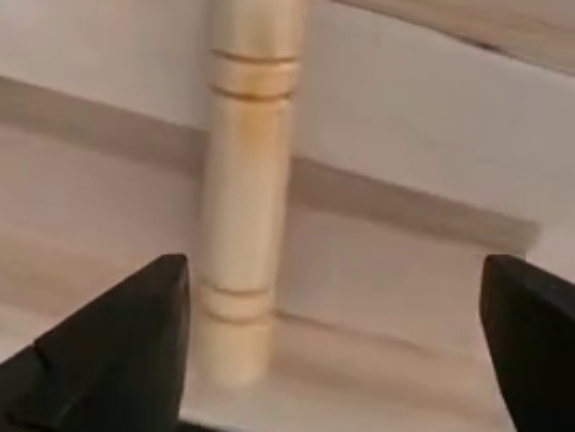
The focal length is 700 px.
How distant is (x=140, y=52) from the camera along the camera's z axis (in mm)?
150

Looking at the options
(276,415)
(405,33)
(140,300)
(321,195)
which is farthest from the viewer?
(276,415)

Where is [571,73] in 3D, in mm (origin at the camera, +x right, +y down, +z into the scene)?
(60, -30, 144)

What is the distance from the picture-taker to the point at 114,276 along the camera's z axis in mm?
187

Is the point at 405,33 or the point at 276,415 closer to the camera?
the point at 405,33

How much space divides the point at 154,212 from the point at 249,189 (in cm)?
3.5

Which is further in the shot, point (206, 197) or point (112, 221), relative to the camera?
point (112, 221)

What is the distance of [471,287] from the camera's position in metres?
0.18

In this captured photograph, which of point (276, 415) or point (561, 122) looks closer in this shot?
point (561, 122)

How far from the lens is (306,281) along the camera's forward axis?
18.2 centimetres

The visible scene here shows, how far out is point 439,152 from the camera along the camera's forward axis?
157mm

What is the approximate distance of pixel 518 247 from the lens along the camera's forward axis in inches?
6.65

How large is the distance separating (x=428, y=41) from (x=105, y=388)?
103mm

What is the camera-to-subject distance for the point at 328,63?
0.15 meters

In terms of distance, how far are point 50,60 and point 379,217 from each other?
0.09m

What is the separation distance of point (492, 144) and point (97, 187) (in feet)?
0.31

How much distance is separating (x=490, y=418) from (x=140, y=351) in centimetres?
15.2

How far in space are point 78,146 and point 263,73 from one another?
55 millimetres

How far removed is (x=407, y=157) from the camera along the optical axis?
0.521 ft

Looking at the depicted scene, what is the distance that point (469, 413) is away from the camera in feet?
0.67

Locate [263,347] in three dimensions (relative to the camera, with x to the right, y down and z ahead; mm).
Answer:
(-6, 32, 173)

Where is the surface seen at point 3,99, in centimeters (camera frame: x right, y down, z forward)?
(-6.7, -2.7, 15.9)

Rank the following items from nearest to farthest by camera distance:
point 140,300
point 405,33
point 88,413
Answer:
point 88,413, point 140,300, point 405,33
